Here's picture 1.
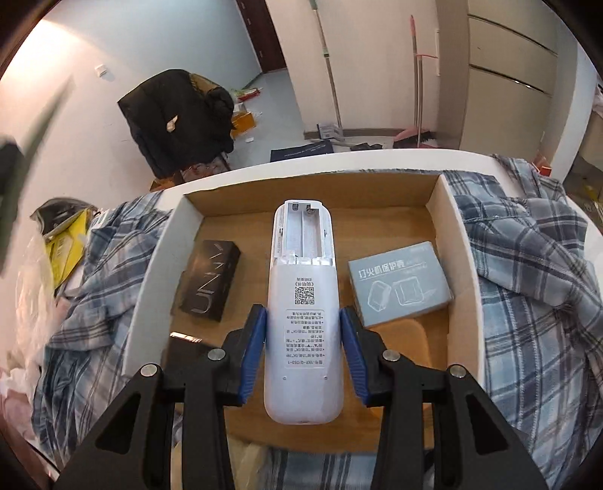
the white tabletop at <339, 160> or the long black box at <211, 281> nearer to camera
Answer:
the long black box
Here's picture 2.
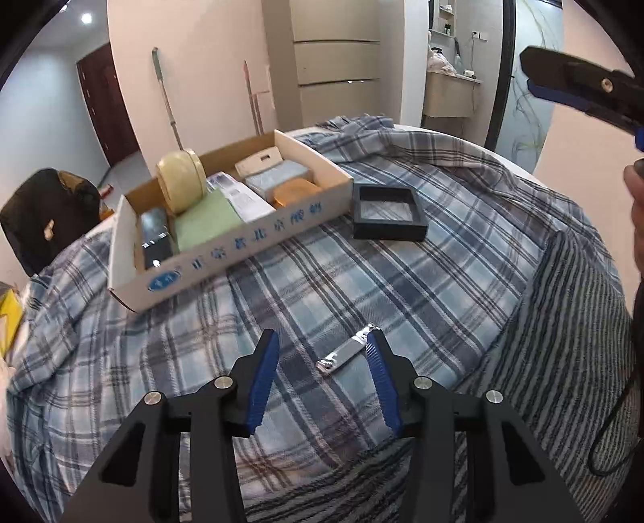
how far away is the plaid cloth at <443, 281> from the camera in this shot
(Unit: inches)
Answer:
7.4 inches
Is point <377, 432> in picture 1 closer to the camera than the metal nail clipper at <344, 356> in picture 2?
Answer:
yes
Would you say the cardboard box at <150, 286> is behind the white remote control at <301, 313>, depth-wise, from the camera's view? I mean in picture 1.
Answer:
yes
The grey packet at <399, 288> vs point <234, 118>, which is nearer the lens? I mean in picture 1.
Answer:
the grey packet at <399, 288>
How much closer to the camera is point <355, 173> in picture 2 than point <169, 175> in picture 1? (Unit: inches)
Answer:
39.6 inches
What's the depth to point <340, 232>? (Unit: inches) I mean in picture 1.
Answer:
7.5 inches
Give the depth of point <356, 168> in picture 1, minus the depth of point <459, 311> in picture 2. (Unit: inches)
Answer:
2.7 inches
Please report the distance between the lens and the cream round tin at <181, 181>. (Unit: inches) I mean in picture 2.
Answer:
8.8 inches
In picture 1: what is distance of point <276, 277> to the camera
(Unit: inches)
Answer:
4.7 inches
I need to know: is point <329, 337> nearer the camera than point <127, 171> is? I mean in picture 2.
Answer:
yes
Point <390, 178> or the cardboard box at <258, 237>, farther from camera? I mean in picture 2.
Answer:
point <390, 178>
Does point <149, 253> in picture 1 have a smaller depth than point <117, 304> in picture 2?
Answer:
no
